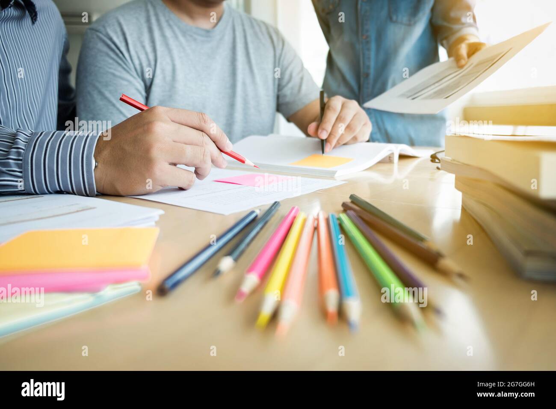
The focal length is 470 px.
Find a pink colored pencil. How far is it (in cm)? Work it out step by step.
Location: (296, 279)
Edge pixels: (282, 334), (312, 215)
Size in pixels = sqrt((312 - 282)^2 + (334 - 215)^2) = 123 px
True size: about 9.8 cm
Depth = focal length * true size / size in pixels = 470 * 9.8 / 123 = 37.4 cm
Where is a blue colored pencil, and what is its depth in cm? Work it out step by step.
Location: (344, 276)
Edge pixels: (331, 214), (356, 328)
Size in pixels = sqrt((356 - 331)^2 + (328 - 214)^2) = 117 px
True size: about 9.2 cm
Depth = focal length * true size / size in pixels = 470 * 9.2 / 117 = 37.0 cm
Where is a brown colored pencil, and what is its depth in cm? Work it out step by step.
Location: (409, 244)
Edge pixels: (343, 203), (467, 278)
Size in pixels = sqrt((467 - 343)^2 + (278 - 203)^2) = 145 px
True size: about 13.8 cm
Depth = focal length * true size / size in pixels = 470 * 13.8 / 145 = 44.7 cm
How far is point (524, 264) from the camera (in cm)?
41.5
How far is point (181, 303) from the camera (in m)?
0.393
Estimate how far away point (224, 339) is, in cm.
35.3
